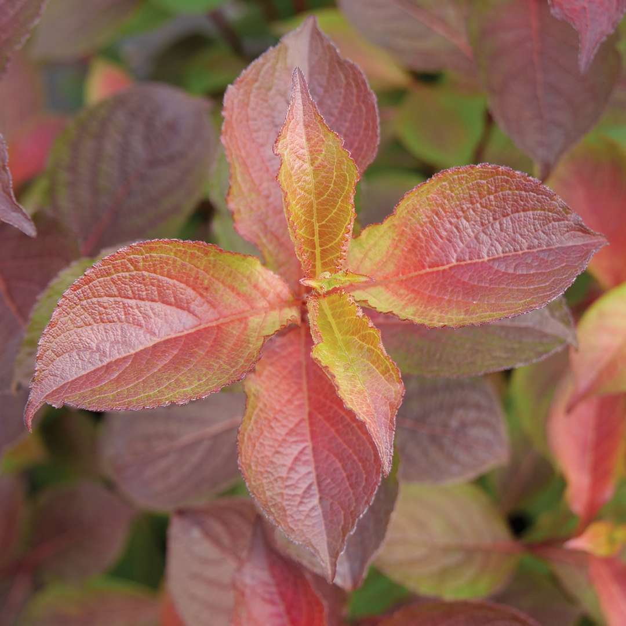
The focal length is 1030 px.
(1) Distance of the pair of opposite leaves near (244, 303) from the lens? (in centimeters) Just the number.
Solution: 21.2
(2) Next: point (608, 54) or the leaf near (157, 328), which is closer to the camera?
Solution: leaf near (157, 328)
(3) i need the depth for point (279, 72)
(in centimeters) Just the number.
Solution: 22.8
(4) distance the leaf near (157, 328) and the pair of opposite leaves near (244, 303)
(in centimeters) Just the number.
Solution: 2.0
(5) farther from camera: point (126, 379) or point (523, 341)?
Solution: point (523, 341)
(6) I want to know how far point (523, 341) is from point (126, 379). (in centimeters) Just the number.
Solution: 9.3
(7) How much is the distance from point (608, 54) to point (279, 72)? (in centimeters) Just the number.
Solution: 9.4
